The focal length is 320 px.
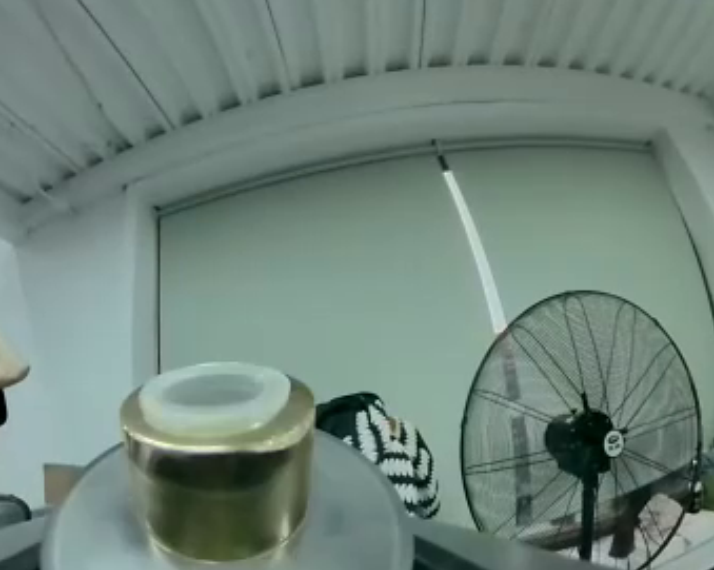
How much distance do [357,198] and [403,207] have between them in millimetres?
241

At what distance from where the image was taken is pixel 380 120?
1697 mm

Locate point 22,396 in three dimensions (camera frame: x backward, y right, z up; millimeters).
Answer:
(-1048, -1879, -572)

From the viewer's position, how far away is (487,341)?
1.49 m

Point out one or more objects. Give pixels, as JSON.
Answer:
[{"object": "small container", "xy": [226, 545]}]

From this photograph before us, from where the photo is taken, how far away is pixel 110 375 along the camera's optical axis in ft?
3.78

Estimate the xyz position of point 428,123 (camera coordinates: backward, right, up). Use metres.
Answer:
(-1.768, 0.416, 0.863)

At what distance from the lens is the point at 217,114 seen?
5.398 ft

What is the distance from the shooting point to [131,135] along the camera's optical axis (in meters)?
1.51

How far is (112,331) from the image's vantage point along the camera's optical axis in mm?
1241

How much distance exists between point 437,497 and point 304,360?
2.642 feet

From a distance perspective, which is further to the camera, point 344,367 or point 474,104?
point 474,104

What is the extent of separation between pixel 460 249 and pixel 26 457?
262.1 cm

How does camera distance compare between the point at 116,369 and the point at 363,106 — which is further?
the point at 363,106

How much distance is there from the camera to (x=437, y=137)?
1.86 m

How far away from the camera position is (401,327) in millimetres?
1500

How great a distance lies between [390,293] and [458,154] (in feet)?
3.07

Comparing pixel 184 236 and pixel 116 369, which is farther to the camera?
pixel 184 236
